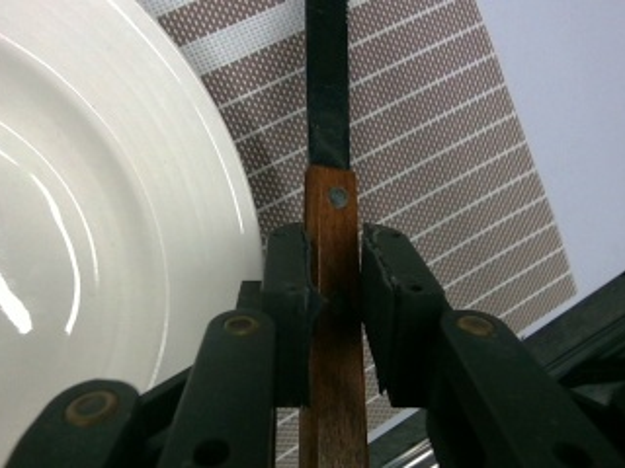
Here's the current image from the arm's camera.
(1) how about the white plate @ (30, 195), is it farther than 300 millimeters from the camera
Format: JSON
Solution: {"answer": false}
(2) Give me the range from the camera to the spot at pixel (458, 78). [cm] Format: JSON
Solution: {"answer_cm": 16.9}
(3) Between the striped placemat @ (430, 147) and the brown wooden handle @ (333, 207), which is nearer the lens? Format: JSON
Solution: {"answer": "brown wooden handle"}
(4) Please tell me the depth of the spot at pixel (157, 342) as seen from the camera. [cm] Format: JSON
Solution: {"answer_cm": 11.9}
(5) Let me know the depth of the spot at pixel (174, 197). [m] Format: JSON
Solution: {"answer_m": 0.114}
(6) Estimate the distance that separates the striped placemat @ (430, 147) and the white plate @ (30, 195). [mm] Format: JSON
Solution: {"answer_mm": 140}
